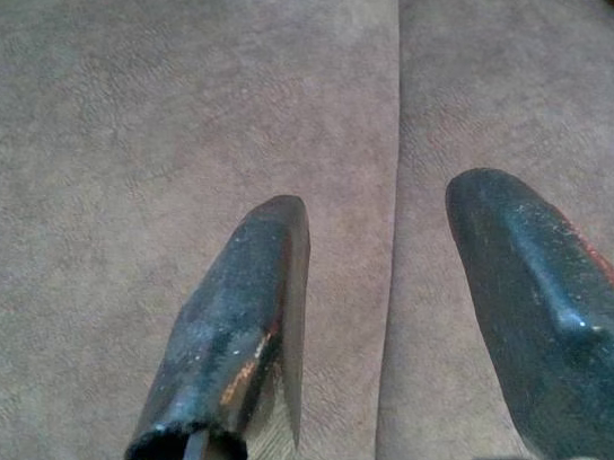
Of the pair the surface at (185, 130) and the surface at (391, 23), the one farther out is the surface at (391, 23).
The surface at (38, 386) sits twenty-five centimetres from the camera.
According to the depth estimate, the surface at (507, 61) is thirty-seven centimetres from the camera.
